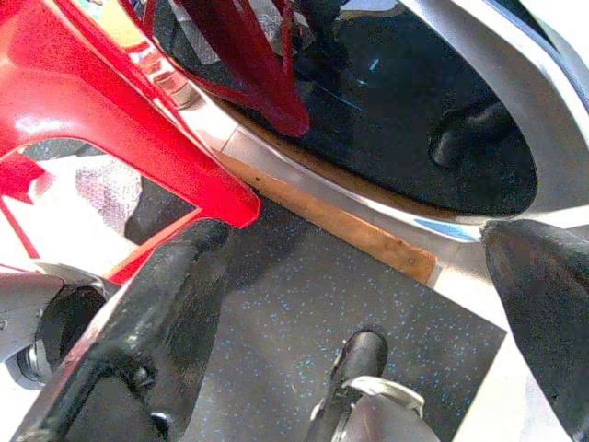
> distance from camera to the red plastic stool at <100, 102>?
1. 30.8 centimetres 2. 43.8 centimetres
1
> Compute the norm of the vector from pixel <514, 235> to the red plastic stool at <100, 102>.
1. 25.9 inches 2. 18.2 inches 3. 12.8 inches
3
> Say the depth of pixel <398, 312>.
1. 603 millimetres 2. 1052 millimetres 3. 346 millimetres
1
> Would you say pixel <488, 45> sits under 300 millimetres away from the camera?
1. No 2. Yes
2
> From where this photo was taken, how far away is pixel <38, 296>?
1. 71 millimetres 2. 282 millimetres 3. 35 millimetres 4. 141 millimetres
2
